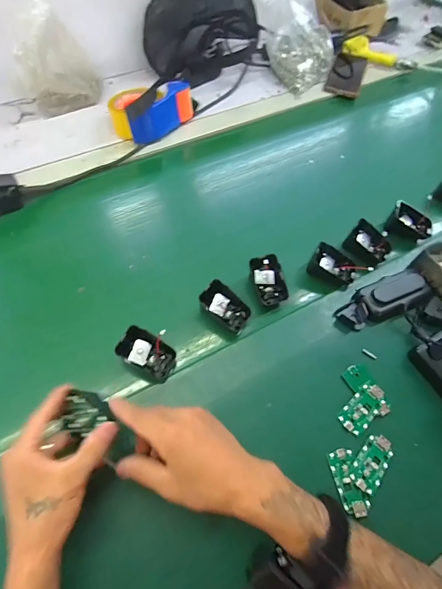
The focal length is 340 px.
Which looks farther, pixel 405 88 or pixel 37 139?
pixel 405 88

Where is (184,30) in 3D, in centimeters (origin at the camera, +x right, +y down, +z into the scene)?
(-7.6, -55.5, 70.1)

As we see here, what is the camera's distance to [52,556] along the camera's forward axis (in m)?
0.283

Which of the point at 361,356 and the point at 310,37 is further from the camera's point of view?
the point at 310,37

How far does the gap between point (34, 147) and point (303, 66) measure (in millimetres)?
584

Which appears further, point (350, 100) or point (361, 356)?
point (350, 100)

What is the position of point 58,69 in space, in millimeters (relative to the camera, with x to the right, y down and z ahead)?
(-300, -415, 610)

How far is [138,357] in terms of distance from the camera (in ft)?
1.384

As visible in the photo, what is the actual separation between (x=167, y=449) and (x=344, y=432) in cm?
22.2

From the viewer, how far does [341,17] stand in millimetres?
848

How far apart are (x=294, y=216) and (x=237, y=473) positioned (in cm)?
48.7

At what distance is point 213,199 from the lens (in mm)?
645

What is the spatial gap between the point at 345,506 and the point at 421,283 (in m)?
0.306

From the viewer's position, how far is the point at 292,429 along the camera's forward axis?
16.22 inches

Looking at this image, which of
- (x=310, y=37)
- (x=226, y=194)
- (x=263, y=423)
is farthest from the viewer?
(x=310, y=37)

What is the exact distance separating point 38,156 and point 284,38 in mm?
599

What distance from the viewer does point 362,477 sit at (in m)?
0.389

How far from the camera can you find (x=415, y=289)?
48.5 centimetres

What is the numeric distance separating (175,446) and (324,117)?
712mm

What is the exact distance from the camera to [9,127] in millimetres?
667

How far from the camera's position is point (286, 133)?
70.6cm

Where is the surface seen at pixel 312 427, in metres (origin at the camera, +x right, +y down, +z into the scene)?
(0.108, 0.158, 0.414)

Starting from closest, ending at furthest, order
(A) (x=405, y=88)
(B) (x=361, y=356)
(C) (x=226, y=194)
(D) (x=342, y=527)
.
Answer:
1. (D) (x=342, y=527)
2. (B) (x=361, y=356)
3. (C) (x=226, y=194)
4. (A) (x=405, y=88)
